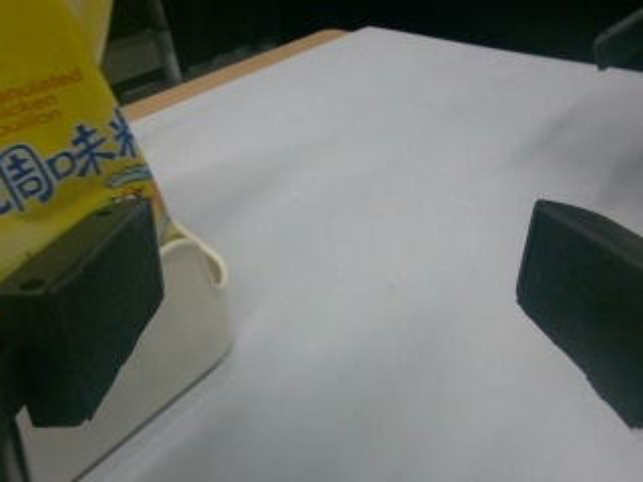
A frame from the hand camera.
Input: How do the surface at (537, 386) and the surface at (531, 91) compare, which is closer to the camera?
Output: the surface at (537, 386)
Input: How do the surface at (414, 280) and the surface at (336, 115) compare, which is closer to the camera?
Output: the surface at (414, 280)
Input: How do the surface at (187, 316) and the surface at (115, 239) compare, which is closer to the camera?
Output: the surface at (115, 239)
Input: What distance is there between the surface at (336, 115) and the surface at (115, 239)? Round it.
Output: around 38 cm
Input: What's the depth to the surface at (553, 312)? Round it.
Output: around 9 cm
